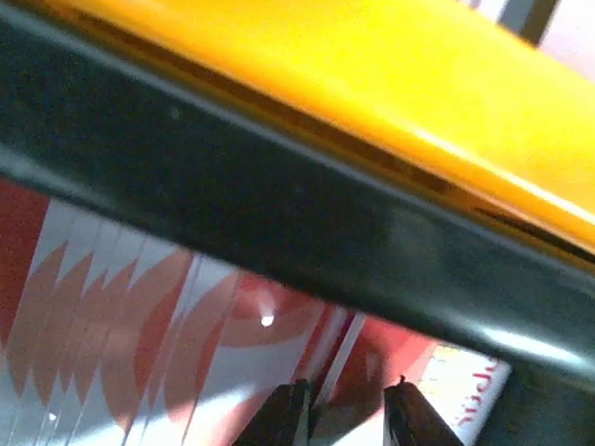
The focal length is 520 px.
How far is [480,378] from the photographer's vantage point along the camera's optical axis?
11.3 centimetres

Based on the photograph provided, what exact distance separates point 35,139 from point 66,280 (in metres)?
0.063

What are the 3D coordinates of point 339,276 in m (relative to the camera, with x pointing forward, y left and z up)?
(0.034, -0.003, -0.004)

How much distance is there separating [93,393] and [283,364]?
0.034 metres

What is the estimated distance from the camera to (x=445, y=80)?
3.3 cm

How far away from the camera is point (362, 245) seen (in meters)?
0.034

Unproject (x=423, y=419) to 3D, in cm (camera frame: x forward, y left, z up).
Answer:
(7.4, -1.9, -2.9)

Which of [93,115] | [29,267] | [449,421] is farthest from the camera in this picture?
[449,421]

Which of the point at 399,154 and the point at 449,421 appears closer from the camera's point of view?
the point at 399,154

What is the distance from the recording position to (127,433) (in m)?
0.095

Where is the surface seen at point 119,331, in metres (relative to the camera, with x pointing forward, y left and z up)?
(0.091, 0.030, -0.019)

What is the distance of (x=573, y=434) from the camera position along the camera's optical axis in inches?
3.87

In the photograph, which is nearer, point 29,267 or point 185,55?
point 185,55

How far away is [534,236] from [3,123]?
3.6 centimetres

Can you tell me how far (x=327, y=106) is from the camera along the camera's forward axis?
0.033 m

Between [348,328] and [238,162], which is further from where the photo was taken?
[348,328]

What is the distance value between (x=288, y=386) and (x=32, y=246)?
48 mm

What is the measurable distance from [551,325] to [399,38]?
0.94 inches

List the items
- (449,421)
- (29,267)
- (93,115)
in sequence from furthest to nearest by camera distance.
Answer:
(449,421)
(29,267)
(93,115)

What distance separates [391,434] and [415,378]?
2.7 centimetres

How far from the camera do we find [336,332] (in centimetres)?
10.0

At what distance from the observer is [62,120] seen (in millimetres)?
30

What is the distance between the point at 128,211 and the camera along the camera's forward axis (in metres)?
0.032
